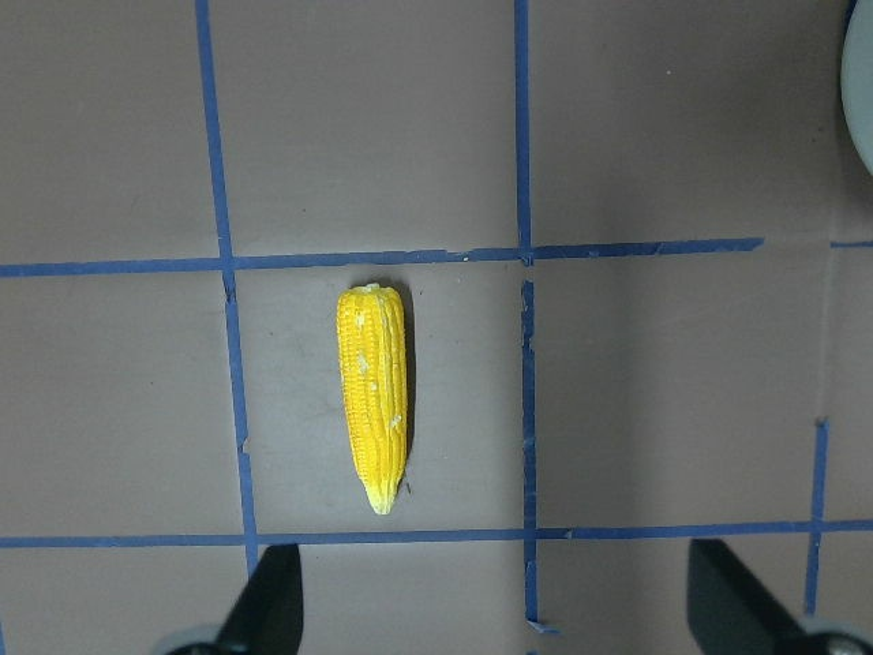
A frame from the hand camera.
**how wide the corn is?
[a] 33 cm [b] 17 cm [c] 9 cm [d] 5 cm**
d

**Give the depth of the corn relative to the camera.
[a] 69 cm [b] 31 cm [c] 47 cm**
c

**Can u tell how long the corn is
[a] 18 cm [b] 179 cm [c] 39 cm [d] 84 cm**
a

